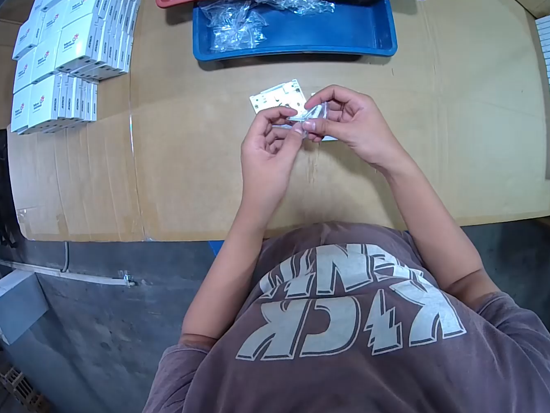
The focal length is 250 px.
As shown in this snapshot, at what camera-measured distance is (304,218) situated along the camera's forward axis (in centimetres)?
46.2

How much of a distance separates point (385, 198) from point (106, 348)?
7.613 feet

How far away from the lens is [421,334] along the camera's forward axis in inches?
7.46

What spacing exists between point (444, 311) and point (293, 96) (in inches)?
15.32

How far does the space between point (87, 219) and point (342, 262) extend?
22.37 inches

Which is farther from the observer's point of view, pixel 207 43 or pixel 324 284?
pixel 207 43

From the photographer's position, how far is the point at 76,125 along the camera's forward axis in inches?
17.05

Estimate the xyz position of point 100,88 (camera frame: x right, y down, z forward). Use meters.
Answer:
(-0.384, -0.262, 0.414)

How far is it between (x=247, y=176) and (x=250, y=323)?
0.605 ft

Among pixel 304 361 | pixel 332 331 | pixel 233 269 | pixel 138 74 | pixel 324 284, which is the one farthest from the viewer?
pixel 138 74

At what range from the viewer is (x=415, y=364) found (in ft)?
0.538

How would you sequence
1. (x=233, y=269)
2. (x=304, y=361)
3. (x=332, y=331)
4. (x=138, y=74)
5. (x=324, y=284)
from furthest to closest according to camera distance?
(x=138, y=74) → (x=233, y=269) → (x=324, y=284) → (x=332, y=331) → (x=304, y=361)

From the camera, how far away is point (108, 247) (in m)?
1.331

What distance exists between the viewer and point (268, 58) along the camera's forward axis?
1.302ft

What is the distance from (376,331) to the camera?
0.212 metres

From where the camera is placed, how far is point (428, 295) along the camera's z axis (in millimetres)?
228

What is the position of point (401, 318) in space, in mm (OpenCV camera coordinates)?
(127, 112, 215)

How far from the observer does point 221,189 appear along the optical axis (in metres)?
0.461

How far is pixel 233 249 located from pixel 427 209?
11.06 inches

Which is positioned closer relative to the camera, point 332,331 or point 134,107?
point 332,331

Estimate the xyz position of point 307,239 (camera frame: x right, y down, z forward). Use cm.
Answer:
(4.9, 5.0, 37.6)

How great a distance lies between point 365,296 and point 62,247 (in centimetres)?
198.0
